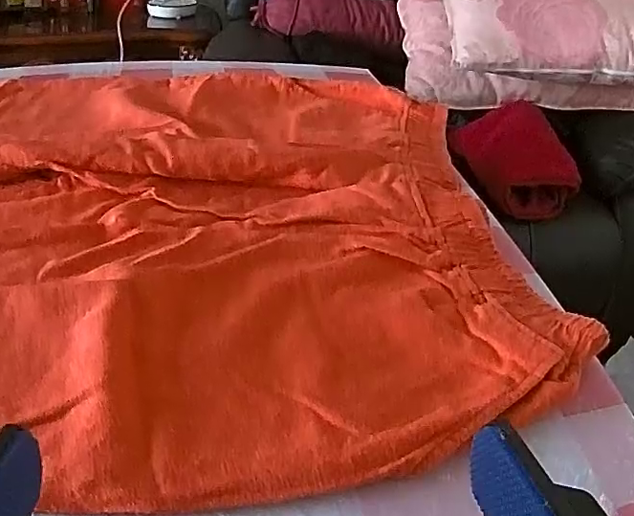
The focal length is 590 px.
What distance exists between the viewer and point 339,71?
0.659 meters

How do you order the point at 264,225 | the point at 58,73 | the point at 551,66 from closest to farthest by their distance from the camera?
the point at 264,225
the point at 58,73
the point at 551,66

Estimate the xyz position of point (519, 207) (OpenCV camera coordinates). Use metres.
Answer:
(0.308, -0.077, 0.858)

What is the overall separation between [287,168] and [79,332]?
183 mm

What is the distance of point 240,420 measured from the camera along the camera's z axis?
0.227m

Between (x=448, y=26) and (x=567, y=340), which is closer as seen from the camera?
(x=567, y=340)

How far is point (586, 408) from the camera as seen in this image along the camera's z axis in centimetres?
26.2

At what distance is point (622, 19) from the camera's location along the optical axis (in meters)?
0.804

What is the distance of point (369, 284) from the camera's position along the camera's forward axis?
30.3 cm

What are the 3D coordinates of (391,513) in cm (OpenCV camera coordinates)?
(2.9, 9.5, 20.6)

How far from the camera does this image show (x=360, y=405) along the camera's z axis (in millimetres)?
239

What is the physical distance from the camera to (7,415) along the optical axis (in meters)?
0.212

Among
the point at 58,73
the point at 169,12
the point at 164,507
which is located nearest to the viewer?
the point at 164,507

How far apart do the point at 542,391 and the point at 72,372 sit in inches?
8.23

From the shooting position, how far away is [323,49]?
3.316 feet

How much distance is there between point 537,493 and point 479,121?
90.7cm

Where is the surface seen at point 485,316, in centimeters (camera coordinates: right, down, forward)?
(8.3, 2.8, 28.3)

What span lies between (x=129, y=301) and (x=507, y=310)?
186 mm

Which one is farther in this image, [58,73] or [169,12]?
[169,12]

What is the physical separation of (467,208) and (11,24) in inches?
50.25

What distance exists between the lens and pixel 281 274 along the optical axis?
303 mm

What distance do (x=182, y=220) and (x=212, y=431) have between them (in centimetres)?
15.3
